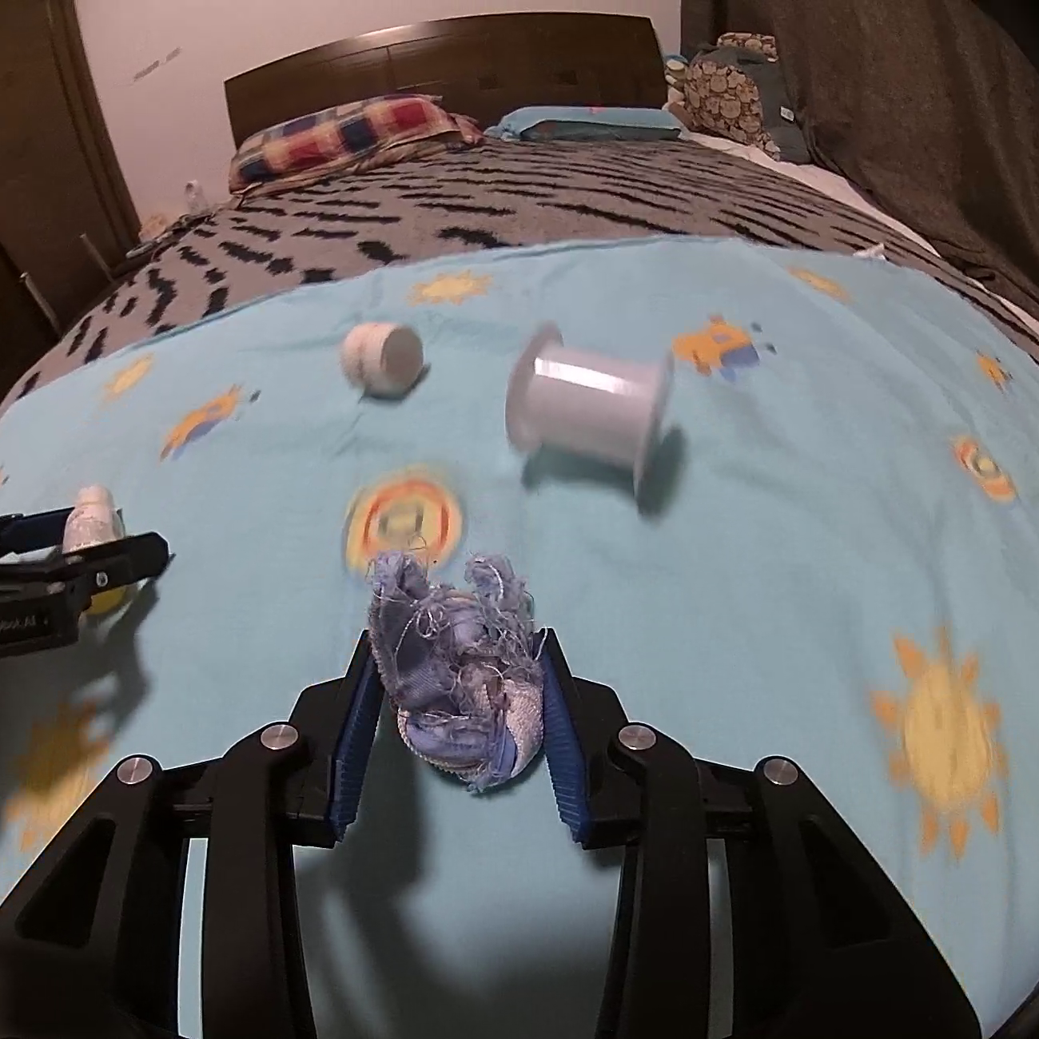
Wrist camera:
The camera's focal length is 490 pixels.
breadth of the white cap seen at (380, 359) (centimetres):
3.9
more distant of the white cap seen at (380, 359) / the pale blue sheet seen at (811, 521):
white cap
